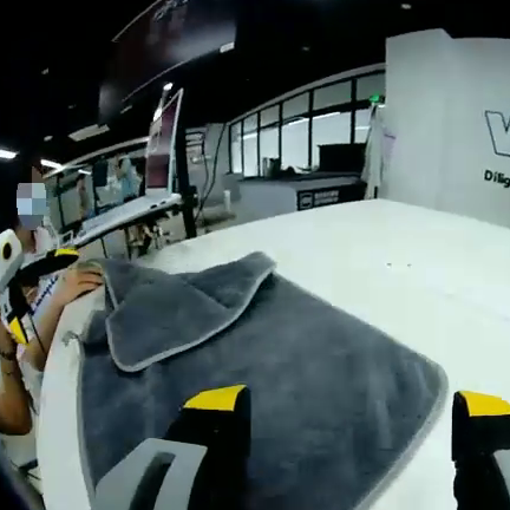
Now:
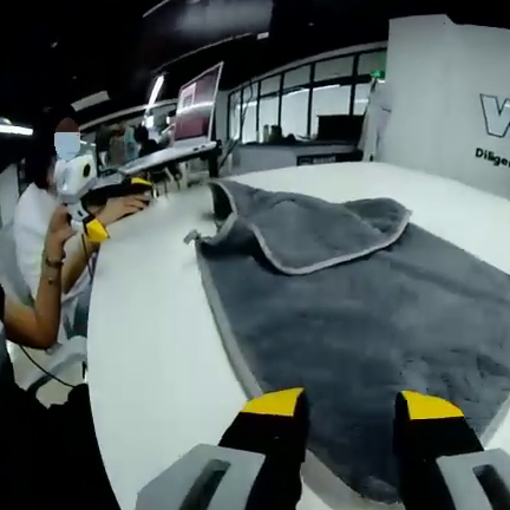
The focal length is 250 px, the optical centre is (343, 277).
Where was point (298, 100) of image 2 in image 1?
[298, 130]
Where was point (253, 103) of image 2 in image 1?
[253, 134]
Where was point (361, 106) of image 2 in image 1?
[363, 134]
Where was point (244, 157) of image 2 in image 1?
[245, 194]
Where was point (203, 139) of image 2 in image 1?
[165, 192]
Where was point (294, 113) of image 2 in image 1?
[295, 144]
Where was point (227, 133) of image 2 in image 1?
[229, 167]
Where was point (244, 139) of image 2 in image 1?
[246, 173]
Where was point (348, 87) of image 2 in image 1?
[348, 114]
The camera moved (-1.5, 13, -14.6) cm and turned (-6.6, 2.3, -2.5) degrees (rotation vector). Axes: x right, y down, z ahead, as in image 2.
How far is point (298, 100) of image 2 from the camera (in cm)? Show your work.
Same point in image 1: (298, 130)
Lens distortion: too large to triangulate
Depth by eye: about 392.0 cm
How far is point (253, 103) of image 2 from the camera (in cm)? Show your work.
Same point in image 1: (253, 134)
Lens distortion: too large to triangulate
Depth by eye: about 472.0 cm
